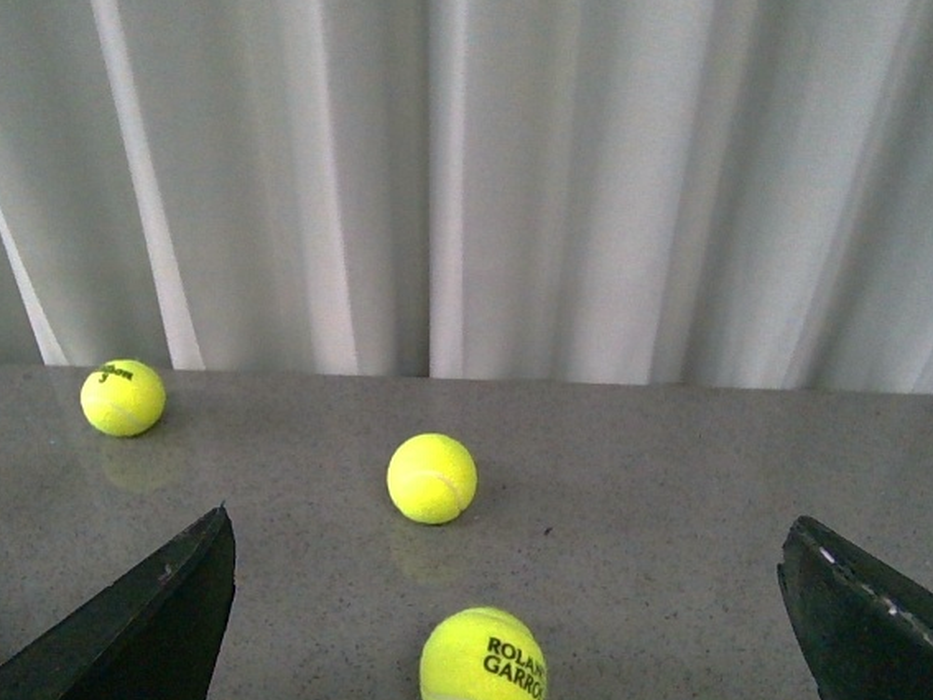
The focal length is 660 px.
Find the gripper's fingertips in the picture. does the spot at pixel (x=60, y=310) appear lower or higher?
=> higher
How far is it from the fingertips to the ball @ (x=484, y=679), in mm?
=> 257
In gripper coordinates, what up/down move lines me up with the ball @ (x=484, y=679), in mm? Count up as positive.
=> -220
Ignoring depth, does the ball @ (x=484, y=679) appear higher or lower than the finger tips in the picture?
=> lower
